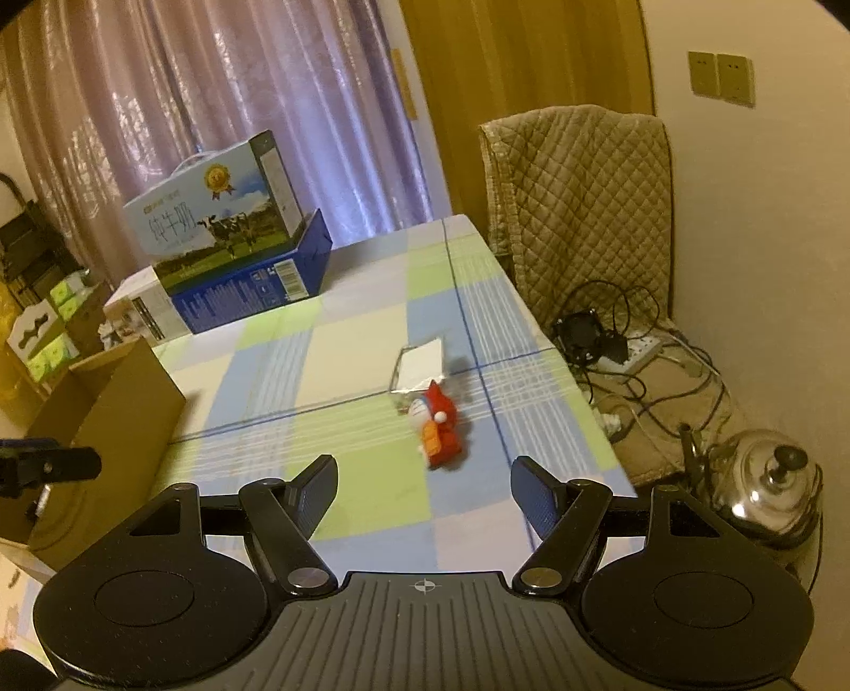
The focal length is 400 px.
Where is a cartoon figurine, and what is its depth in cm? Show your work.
Pixel: (432, 416)
Endpoints: (424, 393), (449, 460)
Apparent size = √((449 - 424)² + (460 - 393)²) = 72 px
True size ≈ 6.6 cm
Distance = focal length · true size / apparent size = 400 · 6.6 / 72 = 36.7 cm
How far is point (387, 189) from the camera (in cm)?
147.0
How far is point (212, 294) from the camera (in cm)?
63.1
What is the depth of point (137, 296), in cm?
61.6
